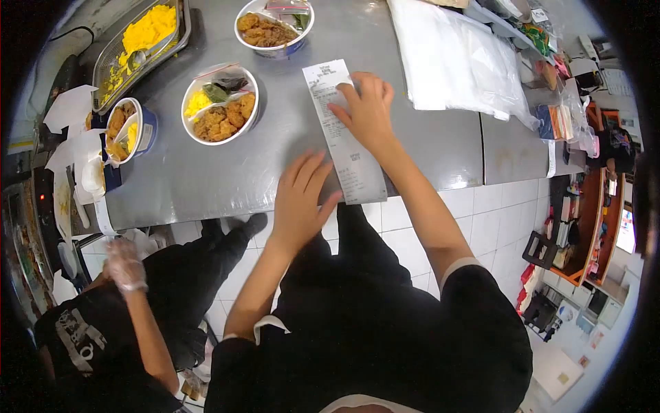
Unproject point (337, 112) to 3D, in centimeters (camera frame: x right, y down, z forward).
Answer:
(1.6, -15.9, 33.5)

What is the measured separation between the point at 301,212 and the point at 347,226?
55.1cm

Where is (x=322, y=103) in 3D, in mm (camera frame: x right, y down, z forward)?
(-9, -179, 339)

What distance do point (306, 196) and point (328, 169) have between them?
0.179 feet

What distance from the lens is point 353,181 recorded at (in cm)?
36.5

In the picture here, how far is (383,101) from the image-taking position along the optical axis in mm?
306

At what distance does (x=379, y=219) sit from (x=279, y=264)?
109.2 centimetres

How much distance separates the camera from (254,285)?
0.300 metres

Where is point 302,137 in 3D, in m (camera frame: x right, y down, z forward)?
(-0.045, -0.118, 0.353)

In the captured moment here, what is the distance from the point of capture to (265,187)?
361 mm

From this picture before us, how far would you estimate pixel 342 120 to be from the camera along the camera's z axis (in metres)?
0.335

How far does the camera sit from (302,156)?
0.308 meters

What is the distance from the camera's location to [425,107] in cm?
34.3

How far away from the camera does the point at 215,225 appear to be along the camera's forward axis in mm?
1128

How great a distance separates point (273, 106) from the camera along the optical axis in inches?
13.14
